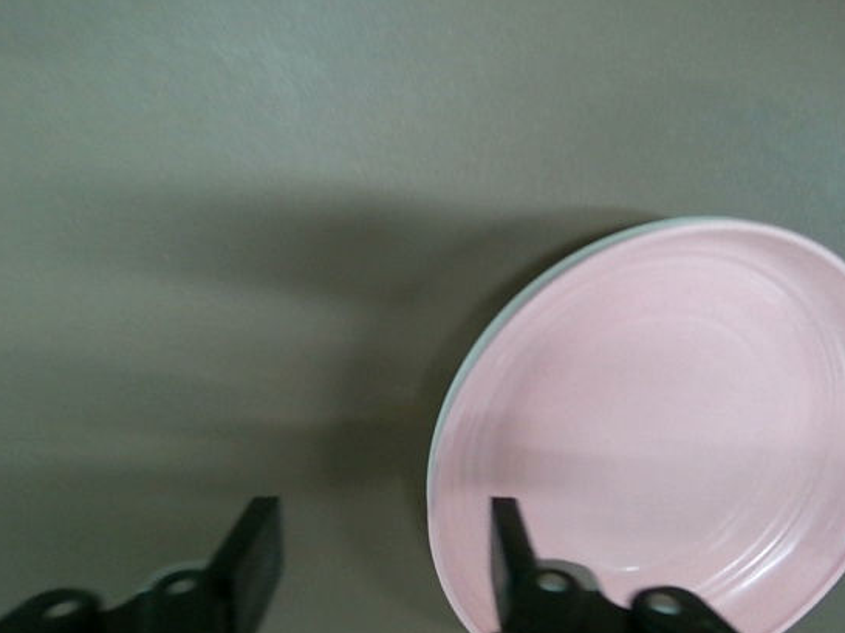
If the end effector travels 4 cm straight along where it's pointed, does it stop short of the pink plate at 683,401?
Yes.

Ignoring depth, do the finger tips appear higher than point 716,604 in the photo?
Yes.

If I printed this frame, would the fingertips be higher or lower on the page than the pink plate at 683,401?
Lower.

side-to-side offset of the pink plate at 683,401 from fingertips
4.7 in to the right.

